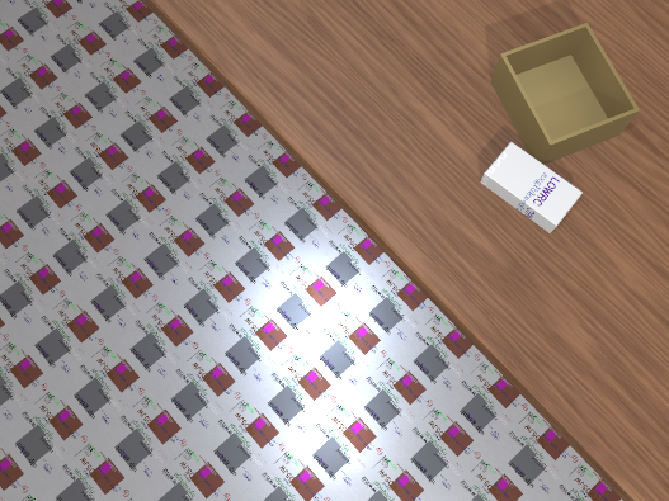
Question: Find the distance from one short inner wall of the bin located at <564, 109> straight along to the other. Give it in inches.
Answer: 3

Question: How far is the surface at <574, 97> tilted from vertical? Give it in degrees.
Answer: 90

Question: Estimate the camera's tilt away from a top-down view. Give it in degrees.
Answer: 19

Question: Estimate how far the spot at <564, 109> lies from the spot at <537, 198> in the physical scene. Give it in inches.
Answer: 4

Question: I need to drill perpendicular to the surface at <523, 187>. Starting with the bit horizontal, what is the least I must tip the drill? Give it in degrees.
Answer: 90

